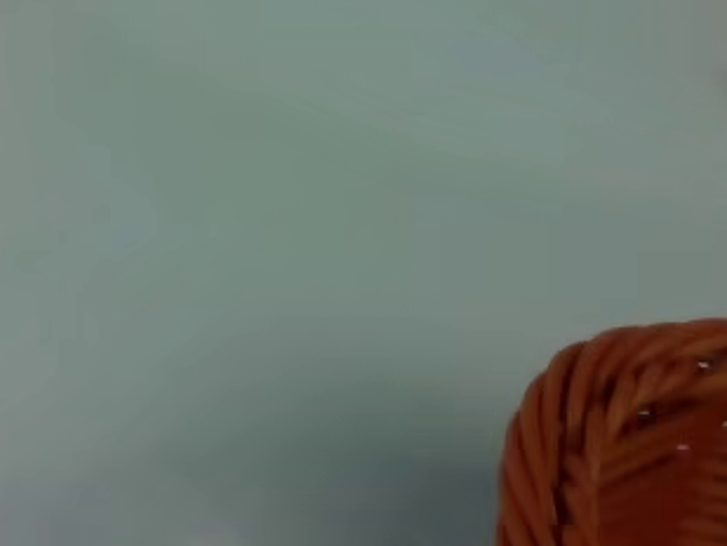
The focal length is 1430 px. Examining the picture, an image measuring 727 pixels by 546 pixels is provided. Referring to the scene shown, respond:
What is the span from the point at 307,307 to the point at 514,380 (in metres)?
0.05

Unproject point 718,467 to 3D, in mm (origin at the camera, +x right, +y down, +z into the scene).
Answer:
(68, 37, 288)

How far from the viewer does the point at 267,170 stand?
1.234ft

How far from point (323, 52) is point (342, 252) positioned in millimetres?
66

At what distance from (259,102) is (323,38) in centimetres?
3.0

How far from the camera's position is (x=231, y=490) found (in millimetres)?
328

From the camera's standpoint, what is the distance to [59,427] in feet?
1.08

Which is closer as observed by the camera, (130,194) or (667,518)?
(667,518)

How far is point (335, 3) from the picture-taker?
410mm

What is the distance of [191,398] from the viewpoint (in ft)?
1.11

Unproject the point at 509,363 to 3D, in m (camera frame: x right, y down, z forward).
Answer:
(0.035, 0.022, 0.356)

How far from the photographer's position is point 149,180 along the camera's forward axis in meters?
0.37

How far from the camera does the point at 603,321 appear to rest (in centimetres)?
36.6

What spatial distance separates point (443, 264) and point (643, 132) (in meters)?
0.07

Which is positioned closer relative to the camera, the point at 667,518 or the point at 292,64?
the point at 667,518

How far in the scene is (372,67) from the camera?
1.312ft

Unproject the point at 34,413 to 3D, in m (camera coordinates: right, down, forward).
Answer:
(-0.077, 0.033, 0.331)

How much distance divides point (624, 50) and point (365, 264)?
0.359ft

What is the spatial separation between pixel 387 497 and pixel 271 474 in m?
0.03

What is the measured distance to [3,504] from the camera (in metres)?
0.32

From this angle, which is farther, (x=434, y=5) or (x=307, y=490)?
(x=434, y=5)
